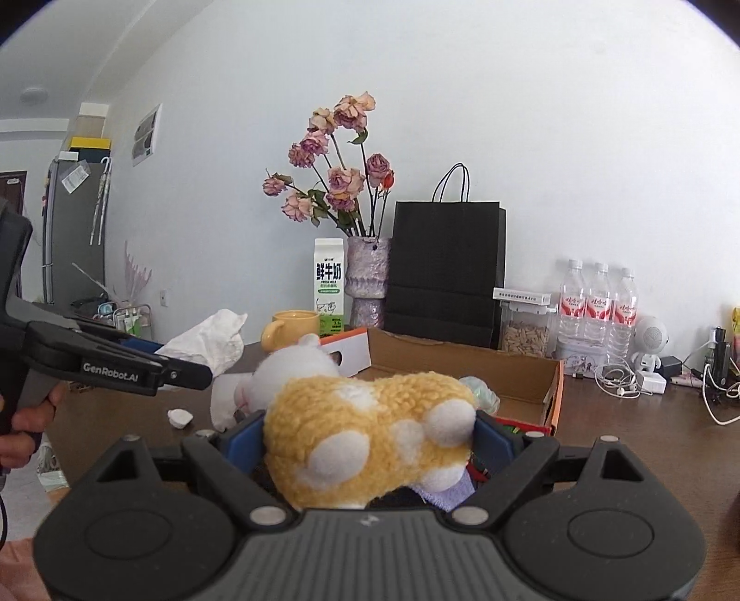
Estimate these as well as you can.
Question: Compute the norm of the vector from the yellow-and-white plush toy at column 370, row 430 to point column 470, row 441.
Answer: 0.039 m

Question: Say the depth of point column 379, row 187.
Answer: 0.725 m

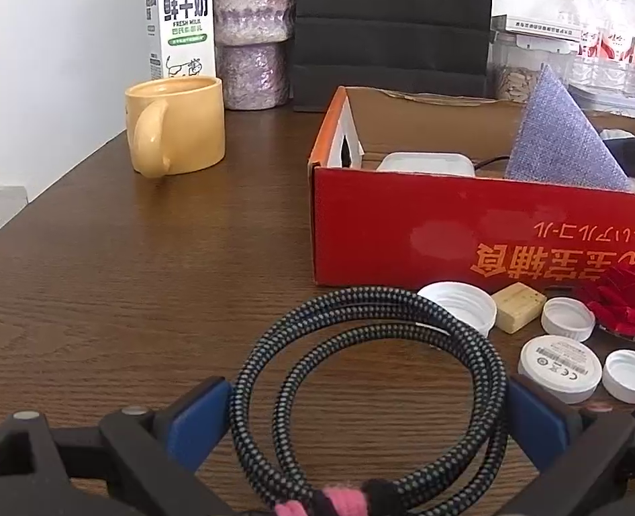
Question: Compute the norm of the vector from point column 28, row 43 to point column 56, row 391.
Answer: 0.785 m

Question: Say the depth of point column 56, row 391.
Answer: 0.209 m

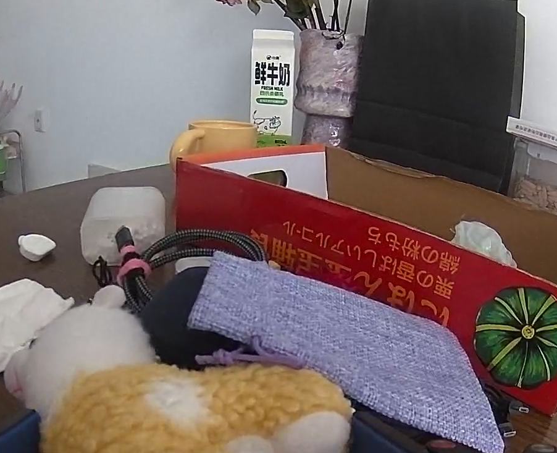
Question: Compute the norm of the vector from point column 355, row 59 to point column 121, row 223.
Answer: 0.542 m

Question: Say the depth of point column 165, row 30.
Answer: 1.095 m

